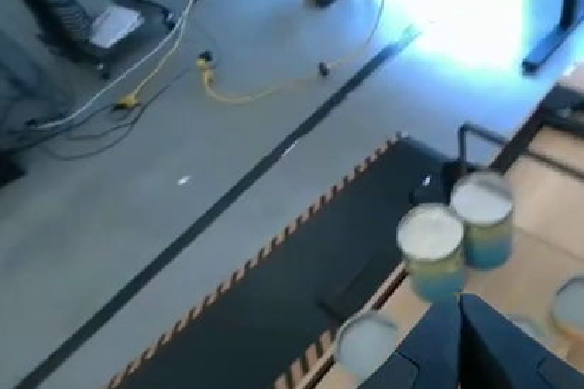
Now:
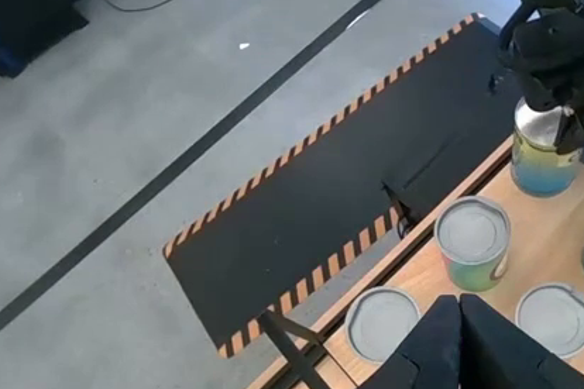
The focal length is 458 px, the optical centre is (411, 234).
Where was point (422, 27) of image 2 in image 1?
[351, 148]
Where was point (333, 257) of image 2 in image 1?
[280, 379]
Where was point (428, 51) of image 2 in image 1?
[359, 170]
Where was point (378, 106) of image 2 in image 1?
[316, 224]
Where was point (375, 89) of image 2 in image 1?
[312, 209]
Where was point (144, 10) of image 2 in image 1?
[84, 157]
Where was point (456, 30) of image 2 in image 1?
[383, 149]
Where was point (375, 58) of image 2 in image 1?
[311, 180]
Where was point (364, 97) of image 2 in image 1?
[302, 218]
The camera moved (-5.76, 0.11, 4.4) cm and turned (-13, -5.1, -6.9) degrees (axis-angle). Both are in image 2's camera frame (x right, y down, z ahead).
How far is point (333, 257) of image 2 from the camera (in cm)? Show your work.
Same point in image 1: (280, 379)
Lens distortion: small
Without the rotation = (280, 379) rotated by (13, 5.1, 6.9) degrees = (318, 256)
Disparity in x = 318 - 333 = -15 px
Pixels from centre = 318 - 411 = -93 px
Depth = (focal length * move right - pixels from centre * move ahead) / disparity = (458 * (-5.76) - (-93) * 4.4) / (-15) = (-2638.08 - (-409.2)) / (-15) = -2228.88 / (-15) = 148.6 cm
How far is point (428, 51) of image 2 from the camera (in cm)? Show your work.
Same point in image 1: (359, 170)
Lens distortion: small
Without the rotation = (359, 170) rotated by (13, 5.1, 6.9) degrees = (413, 56)
Disparity in x = 413 - 428 = -15 px
Pixels from centre = 413 - 411 = 2 px
Depth = (focal length * move right - pixels from centre * move ahead) / disparity = (458 * (-5.76) - 2 * 4.4) / (-15) = (-2638.08 - 8.8) / (-15) = -2646.88 / (-15) = 176.5 cm
